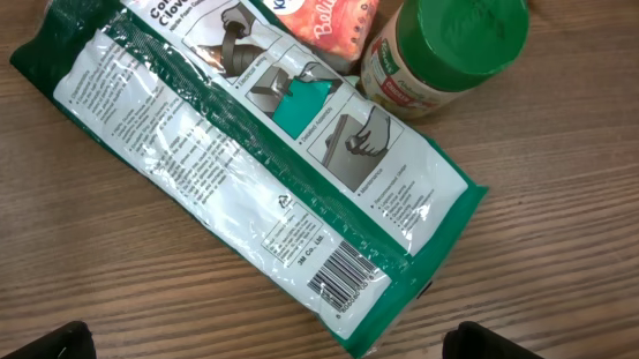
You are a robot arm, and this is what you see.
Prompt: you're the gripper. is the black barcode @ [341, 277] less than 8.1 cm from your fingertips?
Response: no

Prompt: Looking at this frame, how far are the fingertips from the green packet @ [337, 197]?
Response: 14.1 cm away.

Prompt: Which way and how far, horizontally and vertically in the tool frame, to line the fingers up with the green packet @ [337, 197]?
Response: It's 3.7 cm right and 2.1 cm down in the gripper's frame.

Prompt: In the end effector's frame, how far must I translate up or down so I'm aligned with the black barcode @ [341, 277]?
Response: You'd move 6.7 cm down.

